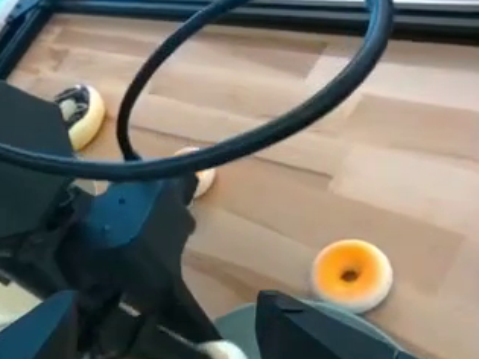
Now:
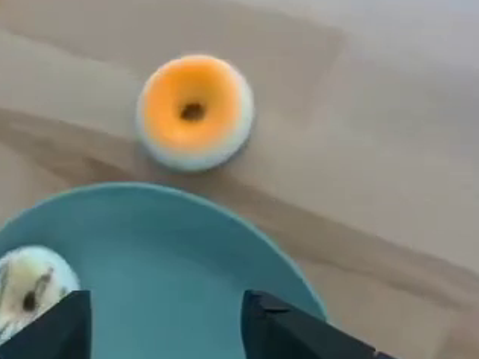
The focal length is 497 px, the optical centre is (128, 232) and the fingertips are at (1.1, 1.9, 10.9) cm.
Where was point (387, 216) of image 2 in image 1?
out of view
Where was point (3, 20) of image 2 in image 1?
[227, 205]
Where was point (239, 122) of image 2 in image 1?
[381, 285]
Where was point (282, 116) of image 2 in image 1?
[415, 287]
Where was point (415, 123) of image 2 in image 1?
out of view
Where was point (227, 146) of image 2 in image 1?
[371, 300]
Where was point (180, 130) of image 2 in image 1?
[339, 285]
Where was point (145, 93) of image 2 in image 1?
[317, 260]
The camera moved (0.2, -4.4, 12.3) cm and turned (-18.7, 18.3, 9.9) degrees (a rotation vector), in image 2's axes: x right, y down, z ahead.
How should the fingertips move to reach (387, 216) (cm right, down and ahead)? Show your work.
Same point in image 1: out of view, so can't triangulate
Depth by eye ≈ 19.3 cm
Right of the camera = (x - centre x) × depth / focal length = (387 - 128) × 19.3 / 497 = 10.1 cm
Down from the camera = (y - centre y) × depth / focal length = (216 - 232) × 19.3 / 497 = -0.6 cm
Offset = (right, down, depth) - fingertips = (10.1, -0.6, 19.3) - (1.1, 1.9, 10.9) = (9.0, -2.5, 8.4) cm
Would the fingertips close on that exact spot? no
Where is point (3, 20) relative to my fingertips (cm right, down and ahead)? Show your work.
Same point in image 1: (227, 205)
Lens distortion: small
Without the rotation = (227, 205) rotated by (18.7, -18.3, -9.9) degrees = (46, 30)
Parallax in x = 46 - 3 = 43 px
Pixels from centre = 46 - 128 = -82 px
Depth = (focal length × move right - pixels from centre × move ahead) / parallax = (497 × 0.2 - (-82) × 12.3) / 43 = (99.4 - (-1008.6)) / 43 = 1108 / 43 = 25.8 cm
Right of the camera = (x - centre x) × depth / focal length = (3 - 128) × 25.8 / 497 = -6.5 cm
Down from the camera = (y - centre y) × depth / focal length = (20 - 232) × 25.8 / 497 = -11.0 cm
Offset = (right, down, depth) - fingertips = (-6.5, -11.0, 25.8) - (1.1, 1.9, 10.9) = (-7.6, -12.9, 14.9) cm
Would the fingertips close on that exact spot? no
